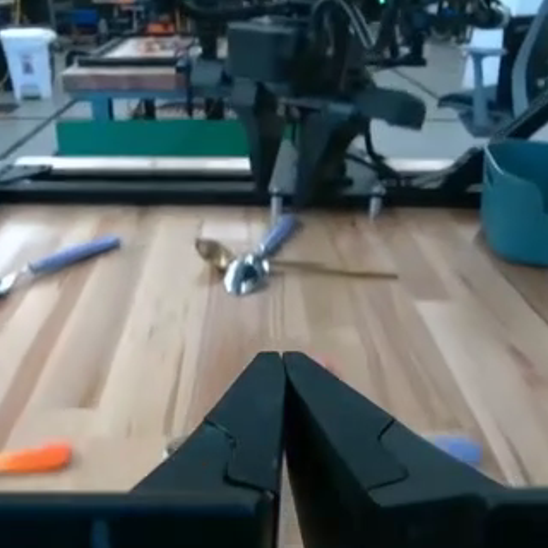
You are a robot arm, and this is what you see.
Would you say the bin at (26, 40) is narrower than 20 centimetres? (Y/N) N
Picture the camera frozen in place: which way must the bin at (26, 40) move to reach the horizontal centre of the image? Right
